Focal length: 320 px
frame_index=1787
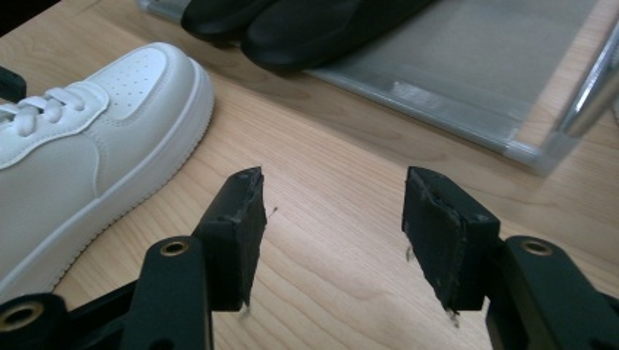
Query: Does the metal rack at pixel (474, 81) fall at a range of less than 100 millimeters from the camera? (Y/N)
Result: N
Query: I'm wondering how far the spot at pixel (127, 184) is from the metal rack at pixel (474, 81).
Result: Around 259 millimeters
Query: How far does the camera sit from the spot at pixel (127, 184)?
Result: Around 217 millimeters
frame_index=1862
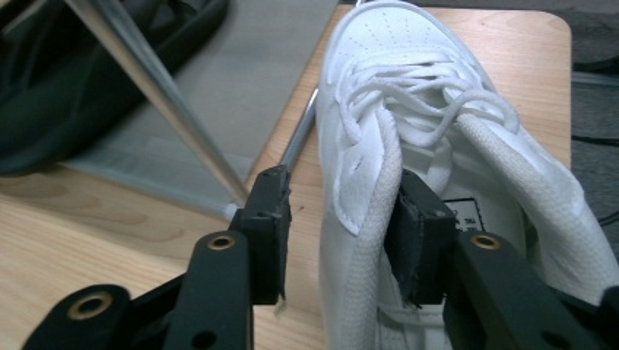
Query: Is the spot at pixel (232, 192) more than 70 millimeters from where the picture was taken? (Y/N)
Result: Y
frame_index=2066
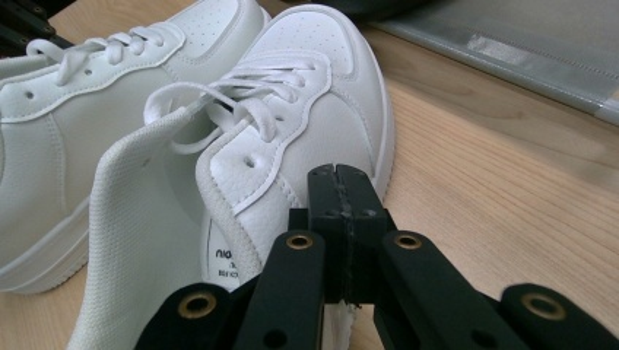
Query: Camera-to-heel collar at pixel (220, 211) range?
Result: Around 93 millimeters
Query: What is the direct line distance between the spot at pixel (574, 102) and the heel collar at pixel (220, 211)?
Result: Around 207 millimeters
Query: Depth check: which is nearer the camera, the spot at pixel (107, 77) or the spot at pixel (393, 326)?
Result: The spot at pixel (393, 326)
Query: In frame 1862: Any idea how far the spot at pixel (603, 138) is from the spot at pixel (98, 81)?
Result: Around 1129 millimeters
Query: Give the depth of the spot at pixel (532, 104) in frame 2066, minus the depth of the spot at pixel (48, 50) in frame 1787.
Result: -200 millimeters
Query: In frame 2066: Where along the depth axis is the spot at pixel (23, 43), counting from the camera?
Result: Around 243 millimeters
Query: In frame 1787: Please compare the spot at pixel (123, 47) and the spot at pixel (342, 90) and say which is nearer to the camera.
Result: The spot at pixel (342, 90)
